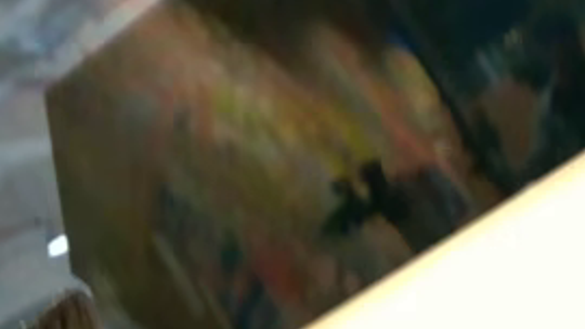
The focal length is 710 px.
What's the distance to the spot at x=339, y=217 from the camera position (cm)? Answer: 83.7 cm
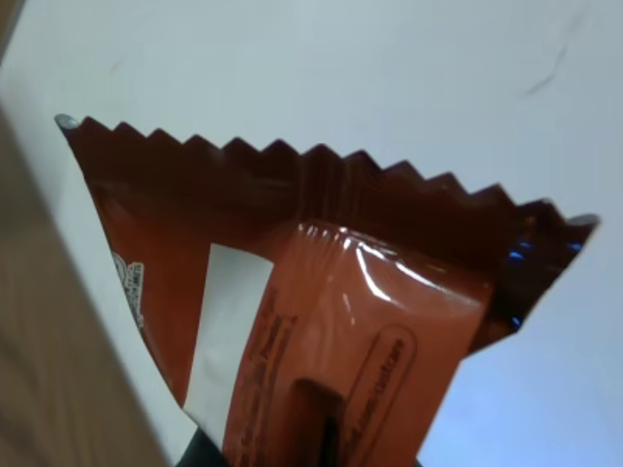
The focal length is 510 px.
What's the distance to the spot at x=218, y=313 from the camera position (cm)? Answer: 7.7 cm
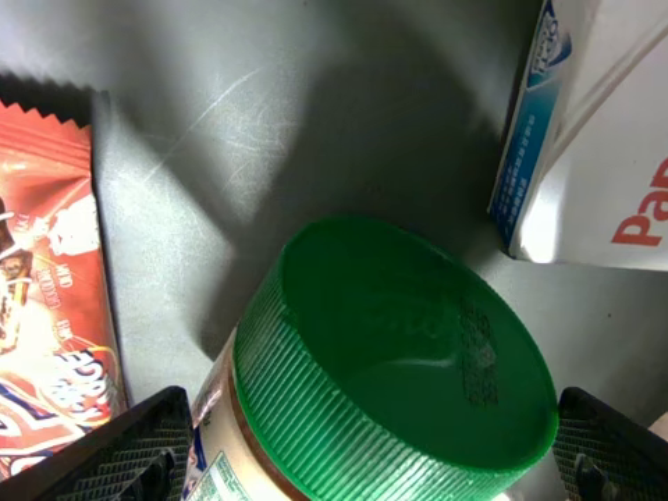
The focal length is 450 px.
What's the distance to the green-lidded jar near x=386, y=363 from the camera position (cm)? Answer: 7.7 cm
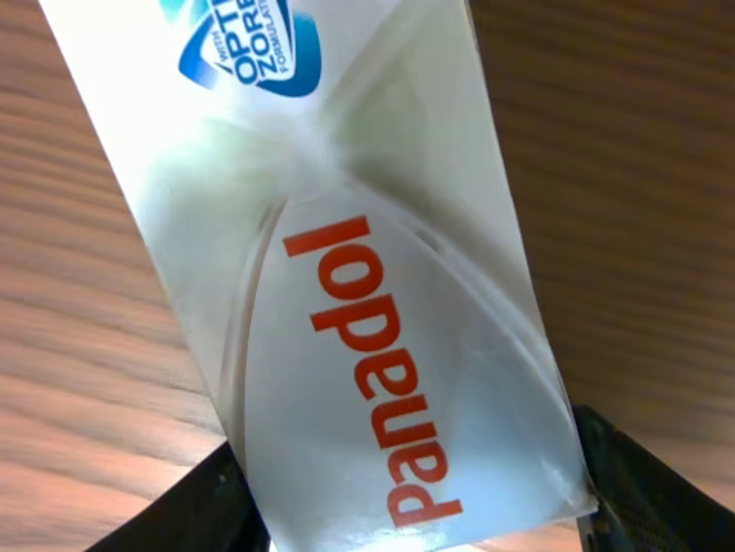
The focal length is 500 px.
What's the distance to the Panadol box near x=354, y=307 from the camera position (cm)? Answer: 6.8 cm
